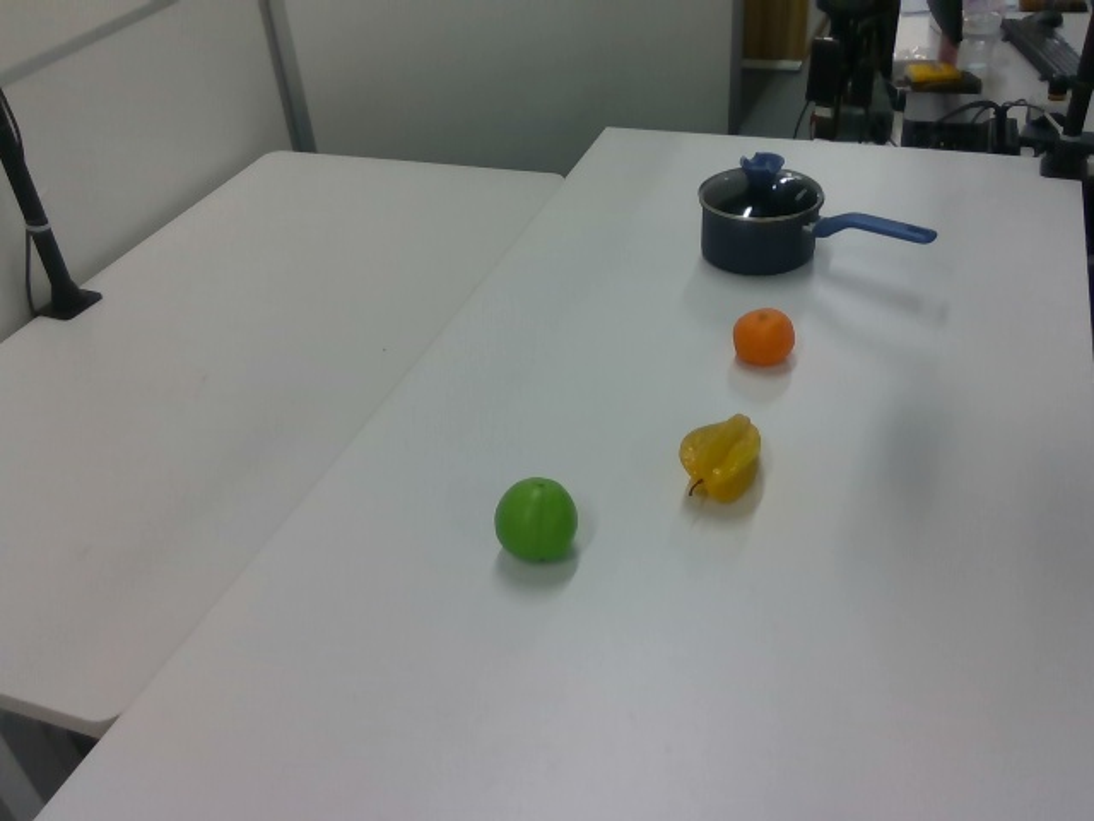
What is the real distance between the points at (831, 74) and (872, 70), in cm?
12.7
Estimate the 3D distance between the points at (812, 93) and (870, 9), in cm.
8.7
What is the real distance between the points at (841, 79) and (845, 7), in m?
0.065
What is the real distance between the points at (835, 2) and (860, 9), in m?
0.024
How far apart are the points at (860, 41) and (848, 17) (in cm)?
3.3
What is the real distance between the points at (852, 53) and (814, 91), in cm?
5.0
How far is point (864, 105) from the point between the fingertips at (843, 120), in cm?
4.3
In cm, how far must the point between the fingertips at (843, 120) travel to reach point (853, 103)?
4.3
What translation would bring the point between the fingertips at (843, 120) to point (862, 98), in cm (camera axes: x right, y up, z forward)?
2.5, 2.9, 2.1
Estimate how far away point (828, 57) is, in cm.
96.5
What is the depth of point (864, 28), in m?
0.998
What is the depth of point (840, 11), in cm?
96.7
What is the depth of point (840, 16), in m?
0.969
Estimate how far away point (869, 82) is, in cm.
107.2
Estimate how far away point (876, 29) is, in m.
1.005
